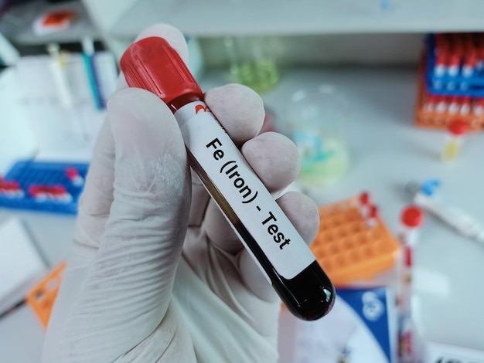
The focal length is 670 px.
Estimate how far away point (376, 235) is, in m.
0.24
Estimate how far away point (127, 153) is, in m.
0.16
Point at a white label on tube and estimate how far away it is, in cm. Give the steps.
Position in the image: (243, 190)
Edge pixels: (184, 106), (301, 270)
Size in the image = sqrt((301 - 184)^2 + (270 - 106)^2) = 201 px
True size: about 4.7 cm
Distance = focal length * true size / size in the image = 670 * 4.7 / 201 = 15.7 cm
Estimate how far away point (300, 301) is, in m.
0.15
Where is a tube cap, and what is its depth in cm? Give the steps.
Position in the image: (158, 69)
Edge pixels: (126, 50), (202, 96)
Size in the image = sqrt((202 - 126)^2 + (96 - 50)^2) = 89 px
True size: about 2.1 cm
Distance = focal length * true size / size in the image = 670 * 2.1 / 89 = 15.8 cm
